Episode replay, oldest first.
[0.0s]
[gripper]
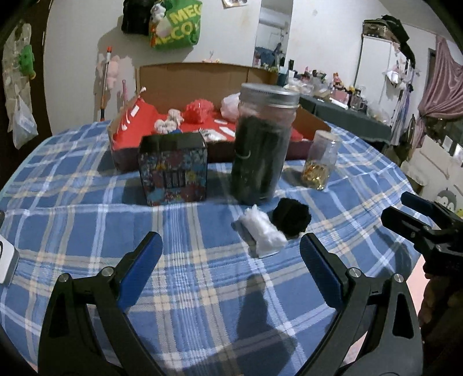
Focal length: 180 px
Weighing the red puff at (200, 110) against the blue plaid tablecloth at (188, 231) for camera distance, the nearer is the blue plaid tablecloth.
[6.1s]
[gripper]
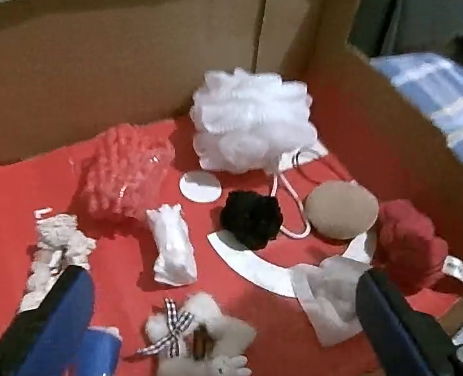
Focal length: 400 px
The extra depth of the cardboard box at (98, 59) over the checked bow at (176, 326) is 50 mm.
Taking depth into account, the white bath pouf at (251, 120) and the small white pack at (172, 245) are 102 mm apart.
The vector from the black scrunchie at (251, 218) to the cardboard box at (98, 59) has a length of 156 mm.
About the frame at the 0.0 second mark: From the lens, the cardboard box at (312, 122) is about 316 mm away.
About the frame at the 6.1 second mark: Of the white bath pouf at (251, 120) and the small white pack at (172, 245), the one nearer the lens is the small white pack.
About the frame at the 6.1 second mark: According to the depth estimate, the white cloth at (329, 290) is 247 mm from the camera.
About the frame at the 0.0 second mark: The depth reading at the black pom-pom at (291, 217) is 162 mm.
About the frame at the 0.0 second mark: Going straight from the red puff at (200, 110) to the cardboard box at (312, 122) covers 233 mm.
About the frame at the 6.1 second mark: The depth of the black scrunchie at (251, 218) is 257 mm.
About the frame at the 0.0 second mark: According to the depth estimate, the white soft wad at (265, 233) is 150 mm from the camera.
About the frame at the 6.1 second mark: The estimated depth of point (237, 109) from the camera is 271 mm.
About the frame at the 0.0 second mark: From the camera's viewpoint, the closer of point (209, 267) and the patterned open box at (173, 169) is point (209, 267).
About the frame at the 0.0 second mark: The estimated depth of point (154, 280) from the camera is 120 mm.
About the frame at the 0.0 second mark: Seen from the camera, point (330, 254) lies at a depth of 79 mm.
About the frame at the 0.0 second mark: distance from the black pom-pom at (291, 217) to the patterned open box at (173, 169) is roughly 121 mm
